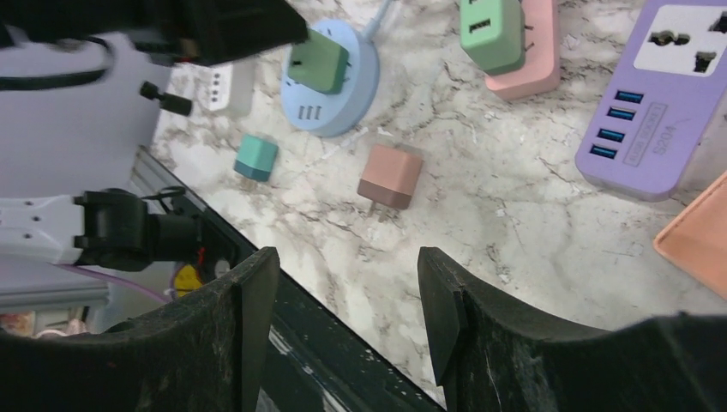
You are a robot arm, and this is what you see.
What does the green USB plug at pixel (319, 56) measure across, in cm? 4.9 cm
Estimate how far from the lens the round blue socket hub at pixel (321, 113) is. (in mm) 348 mm
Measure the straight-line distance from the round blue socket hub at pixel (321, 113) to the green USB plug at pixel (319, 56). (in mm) 56 mm
